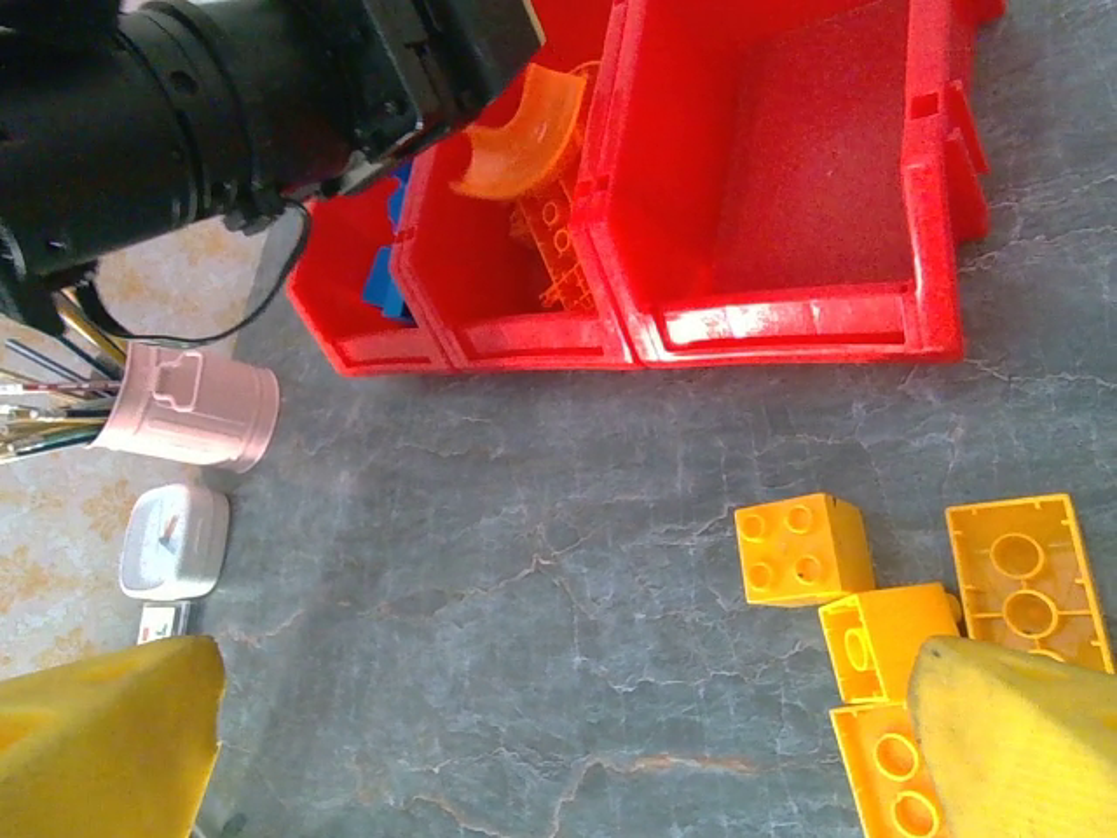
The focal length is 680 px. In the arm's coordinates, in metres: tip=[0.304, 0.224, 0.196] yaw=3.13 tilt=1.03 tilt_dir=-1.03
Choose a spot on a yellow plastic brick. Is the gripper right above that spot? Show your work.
Yellow plastic brick: at (1030, 601)
Going straight down, the gripper lands at: (899, 670)
Gap right in the picture ≈ 0.035 m
Gap up in the picture ≈ 0.018 m
Picture right, in the arm's axes = (cos(yaw), sin(yaw)) = (cos(3.13), sin(3.13)) = (-1.000, 0.012)
Picture up, in the arm's axes = (-sin(yaw), cos(yaw)) = (-0.012, -1.000)
Move = gap right × picture right + gap up × picture up = 0.035 × (-1.000, 0.012) + 0.018 × (-0.012, -1.000) = (-0.035, -0.018) m
Goal = tip + move = (0.304, 0.224) + (-0.035, -0.018) = (0.269, 0.206) m
Distance to move = √((-0.035)² + (-0.018)²) = 0.039 m
Lined up (within 0.02 m)? 0.039 ≥ 0.02, so no
